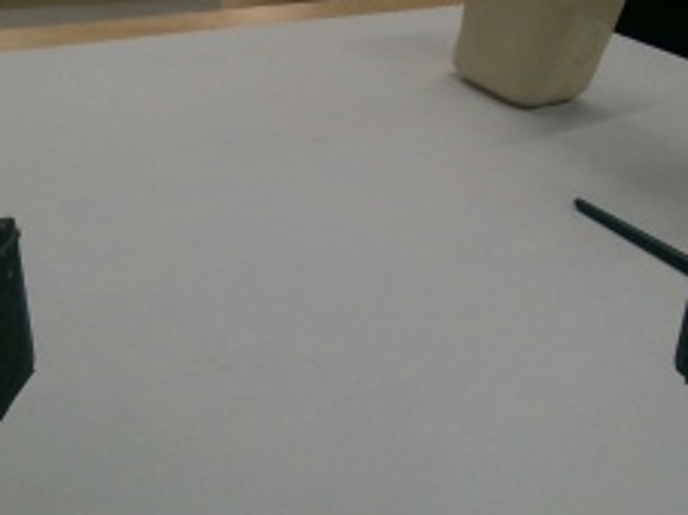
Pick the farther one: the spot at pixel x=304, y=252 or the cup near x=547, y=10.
The cup near x=547, y=10
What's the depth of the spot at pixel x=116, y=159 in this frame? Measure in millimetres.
~317 mm
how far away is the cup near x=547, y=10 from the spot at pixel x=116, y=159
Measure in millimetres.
~281 mm
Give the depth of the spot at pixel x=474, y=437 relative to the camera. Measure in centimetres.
~22.0 cm
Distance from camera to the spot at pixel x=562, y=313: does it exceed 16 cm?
Yes
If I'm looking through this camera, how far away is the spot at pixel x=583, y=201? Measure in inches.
~14.1 in
